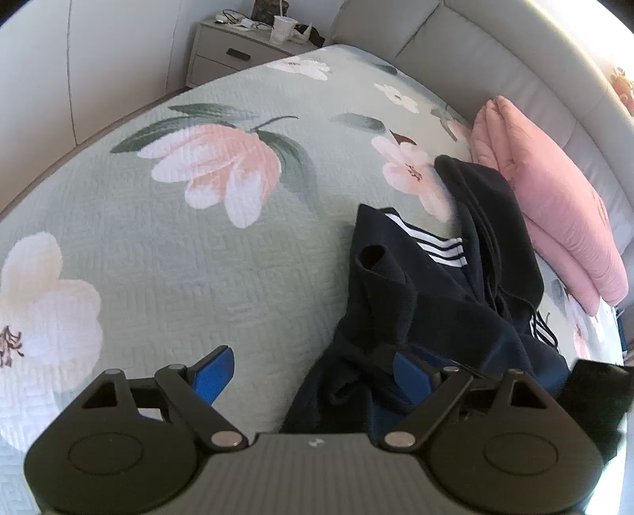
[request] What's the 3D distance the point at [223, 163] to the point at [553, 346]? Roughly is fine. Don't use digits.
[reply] Six hundred four millimetres.
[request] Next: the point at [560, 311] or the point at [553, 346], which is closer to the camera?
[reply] The point at [553, 346].
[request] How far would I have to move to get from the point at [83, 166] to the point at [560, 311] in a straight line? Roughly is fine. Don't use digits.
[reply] Nine hundred sixteen millimetres.
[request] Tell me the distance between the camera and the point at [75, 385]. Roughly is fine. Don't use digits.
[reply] One hundred fifty-five millimetres.
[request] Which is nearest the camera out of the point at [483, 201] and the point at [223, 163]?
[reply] The point at [223, 163].
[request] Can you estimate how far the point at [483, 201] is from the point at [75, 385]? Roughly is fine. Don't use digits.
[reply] Six hundred thirteen millimetres.
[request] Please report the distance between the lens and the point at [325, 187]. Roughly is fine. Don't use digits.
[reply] Three hundred fifty-nine millimetres.
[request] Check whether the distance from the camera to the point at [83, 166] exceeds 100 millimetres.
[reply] Yes.
